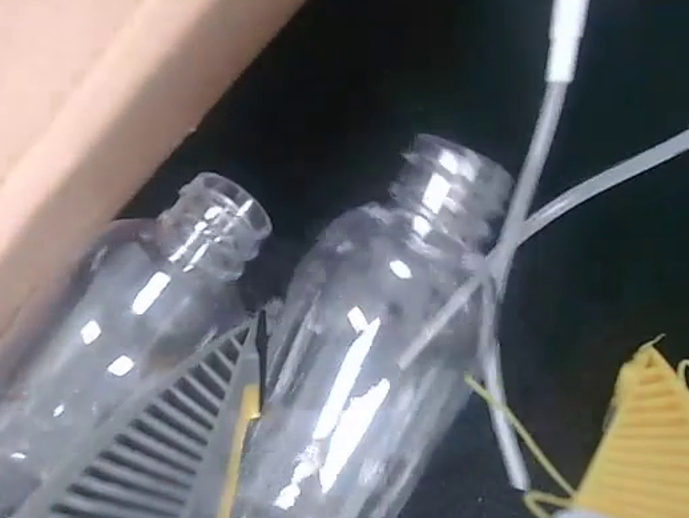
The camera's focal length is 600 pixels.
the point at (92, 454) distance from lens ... 9.5 cm
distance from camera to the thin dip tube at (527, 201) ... 14.1 cm
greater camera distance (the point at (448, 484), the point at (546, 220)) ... the point at (448, 484)
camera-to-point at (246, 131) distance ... 14.7 cm
